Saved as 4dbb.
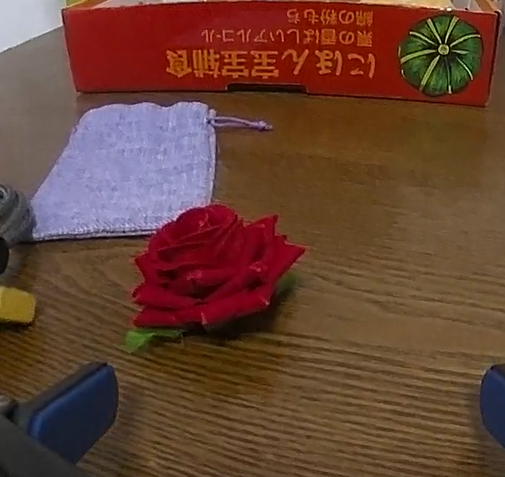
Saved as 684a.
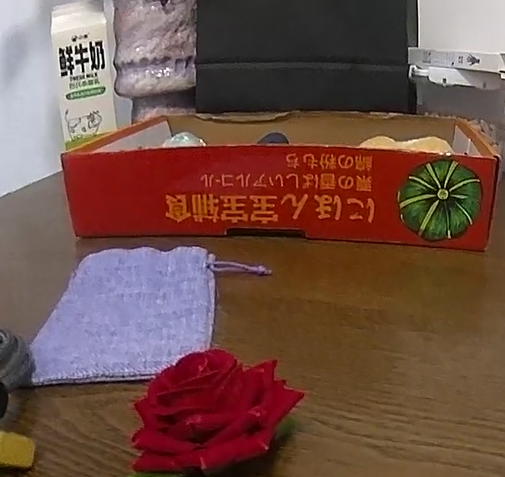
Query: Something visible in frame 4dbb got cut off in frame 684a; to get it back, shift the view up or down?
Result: Down
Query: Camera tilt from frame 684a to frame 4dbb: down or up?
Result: Down
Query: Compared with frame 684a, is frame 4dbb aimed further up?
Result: No
